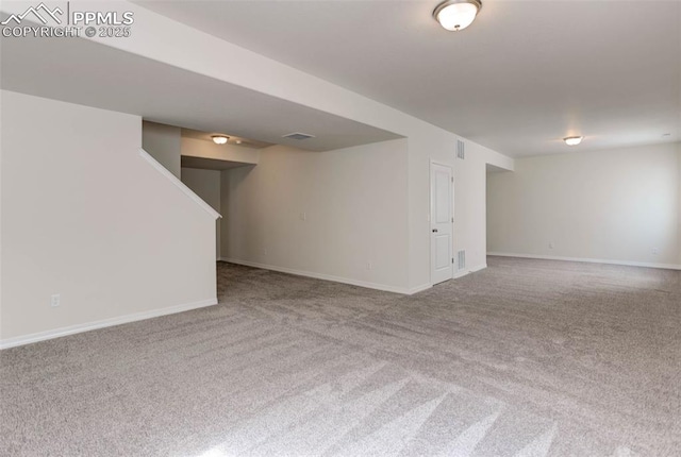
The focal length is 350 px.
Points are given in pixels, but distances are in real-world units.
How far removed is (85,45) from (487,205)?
929 cm

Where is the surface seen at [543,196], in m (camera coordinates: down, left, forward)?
(-0.79, -4.93, 8.61)

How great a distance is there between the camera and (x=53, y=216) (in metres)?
3.38

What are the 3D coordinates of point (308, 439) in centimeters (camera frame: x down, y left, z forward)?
(110, 17, 185)

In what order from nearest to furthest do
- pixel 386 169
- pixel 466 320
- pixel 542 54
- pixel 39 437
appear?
pixel 39 437 < pixel 542 54 < pixel 466 320 < pixel 386 169

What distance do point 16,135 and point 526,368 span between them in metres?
4.72

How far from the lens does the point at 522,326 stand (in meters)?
3.61

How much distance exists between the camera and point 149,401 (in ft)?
7.29

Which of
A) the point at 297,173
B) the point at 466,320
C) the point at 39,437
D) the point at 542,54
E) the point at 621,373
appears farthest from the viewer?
the point at 297,173

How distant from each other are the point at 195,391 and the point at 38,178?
102 inches

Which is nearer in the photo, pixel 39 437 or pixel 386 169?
pixel 39 437

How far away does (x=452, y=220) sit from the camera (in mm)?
6238

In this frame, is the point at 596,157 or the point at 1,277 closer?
the point at 1,277

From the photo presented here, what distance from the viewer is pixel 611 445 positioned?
69.9 inches

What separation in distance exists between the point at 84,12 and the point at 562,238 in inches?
369

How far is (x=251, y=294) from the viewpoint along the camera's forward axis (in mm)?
5113

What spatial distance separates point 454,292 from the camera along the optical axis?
17.0ft

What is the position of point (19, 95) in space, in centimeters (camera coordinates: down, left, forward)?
(-120, 289, 319)

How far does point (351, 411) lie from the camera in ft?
6.87

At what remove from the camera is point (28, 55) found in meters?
2.47

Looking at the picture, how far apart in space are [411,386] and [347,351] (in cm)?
75

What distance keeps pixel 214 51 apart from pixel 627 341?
4349mm

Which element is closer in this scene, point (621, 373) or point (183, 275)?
point (621, 373)
